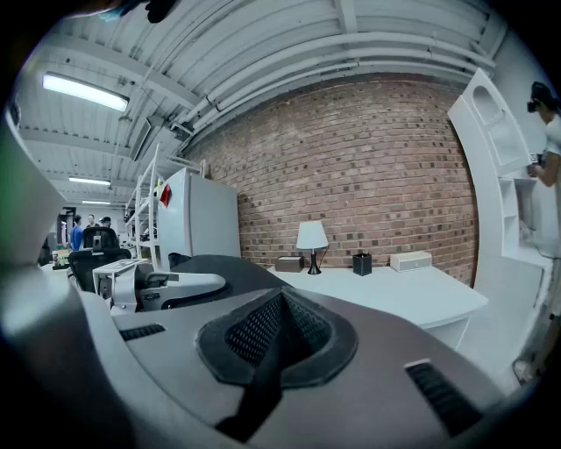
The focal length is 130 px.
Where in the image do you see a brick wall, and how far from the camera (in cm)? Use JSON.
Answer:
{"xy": [369, 167], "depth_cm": 84.0}

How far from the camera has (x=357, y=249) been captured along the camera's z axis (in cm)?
88.5

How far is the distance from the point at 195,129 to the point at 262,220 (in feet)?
5.619

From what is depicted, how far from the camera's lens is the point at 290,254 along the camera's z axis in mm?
1101

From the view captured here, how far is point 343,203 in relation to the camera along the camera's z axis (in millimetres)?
929

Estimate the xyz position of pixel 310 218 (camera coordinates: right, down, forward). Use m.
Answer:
(0.227, -0.036, 1.033)

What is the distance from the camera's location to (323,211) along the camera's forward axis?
99.3 centimetres

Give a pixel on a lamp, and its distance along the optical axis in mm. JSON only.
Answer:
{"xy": [311, 236], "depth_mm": 824}

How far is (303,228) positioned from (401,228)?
708mm

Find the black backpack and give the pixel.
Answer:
[223, 264]

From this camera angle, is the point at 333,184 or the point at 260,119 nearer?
the point at 333,184

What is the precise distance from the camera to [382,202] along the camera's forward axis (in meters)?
0.809

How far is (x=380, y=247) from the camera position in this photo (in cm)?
81.3

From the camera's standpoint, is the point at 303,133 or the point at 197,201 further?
the point at 303,133

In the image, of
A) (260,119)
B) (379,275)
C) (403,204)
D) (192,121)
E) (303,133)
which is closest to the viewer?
(379,275)

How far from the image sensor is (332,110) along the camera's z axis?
93.6 cm

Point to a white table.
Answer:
(402, 295)

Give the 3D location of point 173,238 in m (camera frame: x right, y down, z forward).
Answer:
(-0.803, 0.109, 0.813)

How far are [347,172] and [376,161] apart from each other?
0.240 m

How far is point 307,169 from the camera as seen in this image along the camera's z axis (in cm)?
104.4

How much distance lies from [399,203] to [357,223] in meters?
0.348
